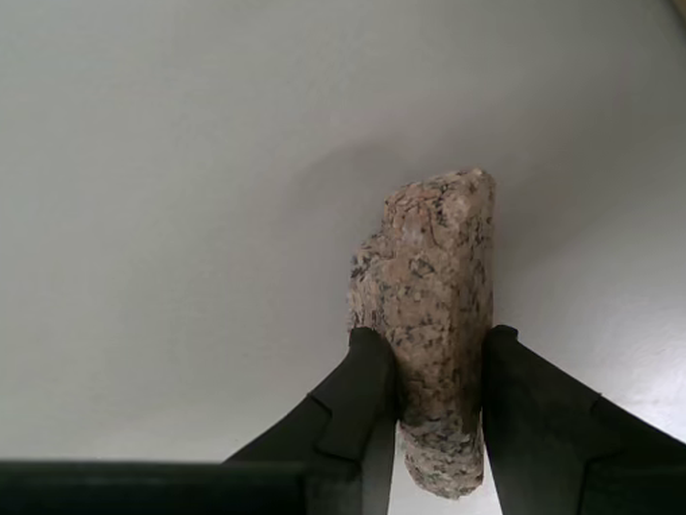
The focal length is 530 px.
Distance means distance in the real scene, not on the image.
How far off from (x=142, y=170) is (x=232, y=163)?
0.075ft

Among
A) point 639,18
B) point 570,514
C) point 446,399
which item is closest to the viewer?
point 570,514

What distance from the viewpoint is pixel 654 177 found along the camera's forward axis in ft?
0.42

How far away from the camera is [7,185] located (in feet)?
0.45

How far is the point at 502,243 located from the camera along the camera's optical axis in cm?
13.2

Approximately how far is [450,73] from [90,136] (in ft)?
0.30

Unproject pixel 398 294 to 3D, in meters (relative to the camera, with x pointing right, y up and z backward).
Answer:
(0.010, -0.007, -0.095)

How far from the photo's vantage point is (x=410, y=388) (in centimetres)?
9.4

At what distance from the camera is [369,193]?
0.434ft

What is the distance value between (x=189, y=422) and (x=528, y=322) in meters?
0.09

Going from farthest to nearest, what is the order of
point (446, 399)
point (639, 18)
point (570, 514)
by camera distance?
point (639, 18), point (446, 399), point (570, 514)

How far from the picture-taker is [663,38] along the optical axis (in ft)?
0.42

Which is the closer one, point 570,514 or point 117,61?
point 570,514

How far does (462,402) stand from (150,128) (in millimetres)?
100

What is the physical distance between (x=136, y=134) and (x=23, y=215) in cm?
3.5

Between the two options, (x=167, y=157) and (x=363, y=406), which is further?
(x=167, y=157)

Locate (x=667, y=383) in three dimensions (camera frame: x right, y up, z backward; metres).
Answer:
(0.084, -0.033, -0.129)

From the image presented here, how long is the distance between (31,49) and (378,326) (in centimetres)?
11.2

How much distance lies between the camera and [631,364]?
0.13 m

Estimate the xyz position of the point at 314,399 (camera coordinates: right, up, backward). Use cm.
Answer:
(-0.4, -2.0, -7.3)

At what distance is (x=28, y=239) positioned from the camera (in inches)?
5.42

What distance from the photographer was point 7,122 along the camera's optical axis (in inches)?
5.39

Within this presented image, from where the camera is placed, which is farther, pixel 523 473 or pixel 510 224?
pixel 510 224
